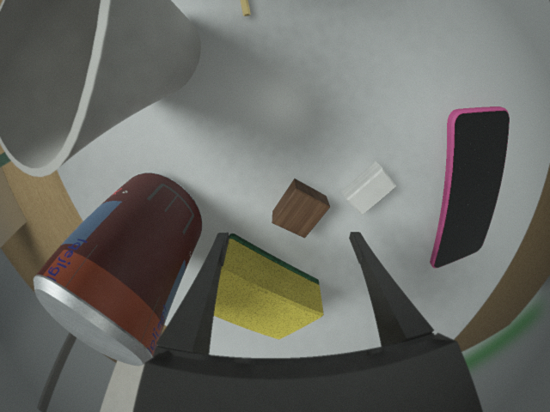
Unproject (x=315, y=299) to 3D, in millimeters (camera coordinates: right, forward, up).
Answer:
(34, 171, -77)

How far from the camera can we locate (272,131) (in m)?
0.128

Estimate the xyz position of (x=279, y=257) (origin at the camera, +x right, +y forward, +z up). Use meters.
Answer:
(0.004, 0.182, -0.043)

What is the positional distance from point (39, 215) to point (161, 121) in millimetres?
1957

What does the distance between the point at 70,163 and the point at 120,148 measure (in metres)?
0.071

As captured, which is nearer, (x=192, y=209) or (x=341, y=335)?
(x=192, y=209)

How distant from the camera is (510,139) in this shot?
112mm

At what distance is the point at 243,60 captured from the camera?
0.106 metres

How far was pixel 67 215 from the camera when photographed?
1000 millimetres

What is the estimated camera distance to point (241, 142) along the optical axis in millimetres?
132

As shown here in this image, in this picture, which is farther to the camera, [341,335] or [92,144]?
[341,335]

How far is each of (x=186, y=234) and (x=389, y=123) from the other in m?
0.146

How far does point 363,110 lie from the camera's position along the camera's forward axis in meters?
0.118

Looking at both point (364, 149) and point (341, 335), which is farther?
point (341, 335)

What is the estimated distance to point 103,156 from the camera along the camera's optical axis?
5.32 inches

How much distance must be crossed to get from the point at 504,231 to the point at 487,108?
0.573ft

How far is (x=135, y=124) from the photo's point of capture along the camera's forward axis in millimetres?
124
